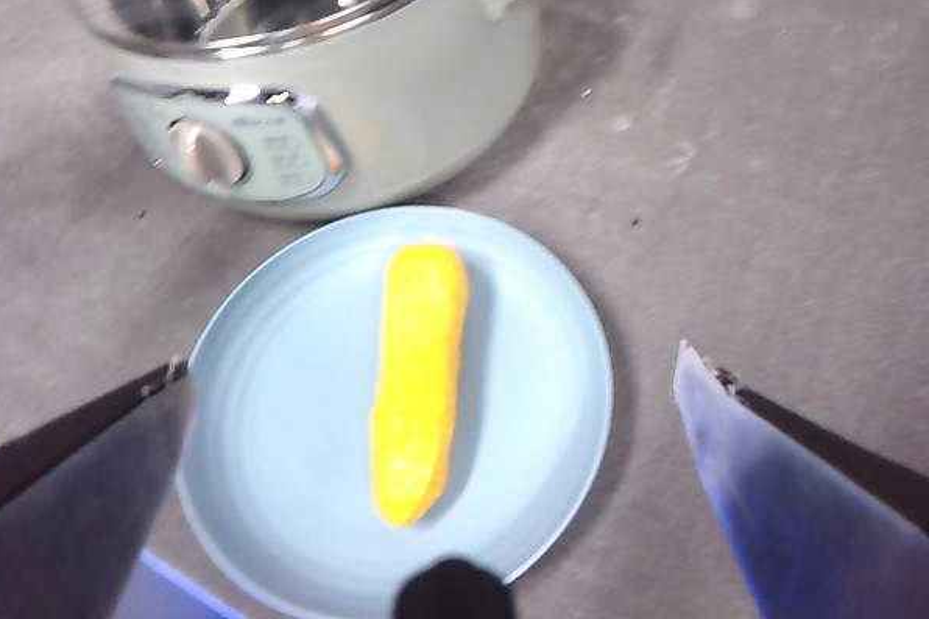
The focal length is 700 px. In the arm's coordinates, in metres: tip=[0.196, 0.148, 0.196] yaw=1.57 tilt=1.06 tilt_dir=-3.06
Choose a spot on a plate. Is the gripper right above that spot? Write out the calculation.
Plate: pixel (557, 339)
Spot straight below the gripper: (511, 606)
Gap right in the image ≈ 0.029 m
Gap up in the image ≈ 0.112 m
Image right, in the arm's axes = (cos(yaw), sin(yaw)) = (cos(1.57), sin(1.57)) = (0.001, 1.000)
Image up, in the arm's axes = (-sin(yaw), cos(yaw)) = (-1.000, 0.001)
Move = gap right × image right + gap up × image up = 0.029 × (0.001, 1.000) + 0.112 × (-1.000, 0.001) = (-0.112, 0.029) m
Target = tip + move = (0.196, 0.148) + (-0.112, 0.029) = (0.084, 0.177) m
Length of the move = √((-0.112)² + 0.029²) = 0.116 m
Lined up (within 0.02 m)? 0.116 ≥ 0.02, so no
